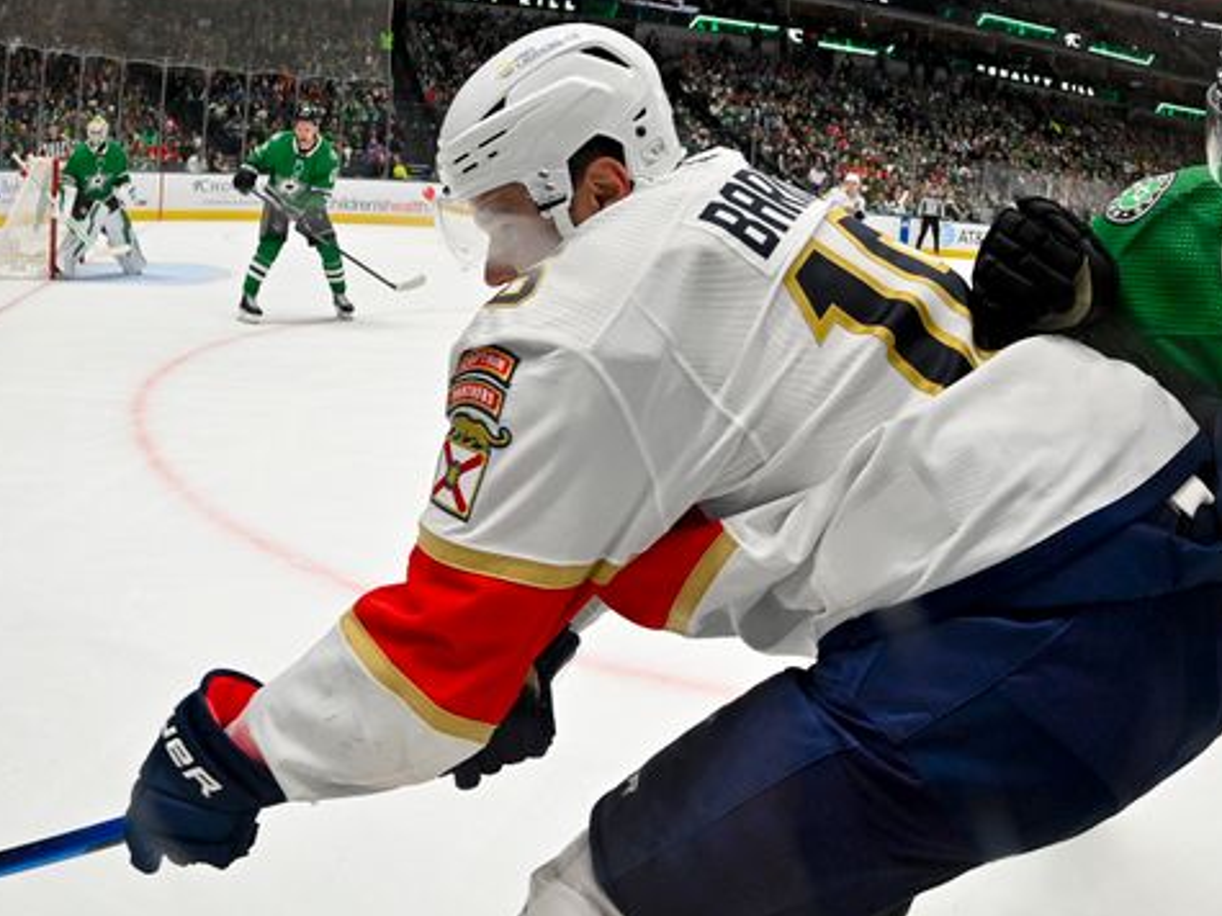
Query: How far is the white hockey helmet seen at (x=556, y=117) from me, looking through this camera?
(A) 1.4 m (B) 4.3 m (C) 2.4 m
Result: (C) 2.4 m
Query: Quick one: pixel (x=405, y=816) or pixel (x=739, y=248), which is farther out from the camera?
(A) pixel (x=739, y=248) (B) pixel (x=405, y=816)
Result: (B) pixel (x=405, y=816)
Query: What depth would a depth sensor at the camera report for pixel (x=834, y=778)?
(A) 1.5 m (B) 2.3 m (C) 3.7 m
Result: (B) 2.3 m
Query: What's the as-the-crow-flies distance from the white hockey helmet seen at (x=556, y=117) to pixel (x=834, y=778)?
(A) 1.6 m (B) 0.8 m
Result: (B) 0.8 m
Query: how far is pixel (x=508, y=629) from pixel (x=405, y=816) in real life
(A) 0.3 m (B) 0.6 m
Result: (B) 0.6 m
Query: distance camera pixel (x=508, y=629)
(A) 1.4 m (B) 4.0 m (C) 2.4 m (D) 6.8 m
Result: (C) 2.4 m
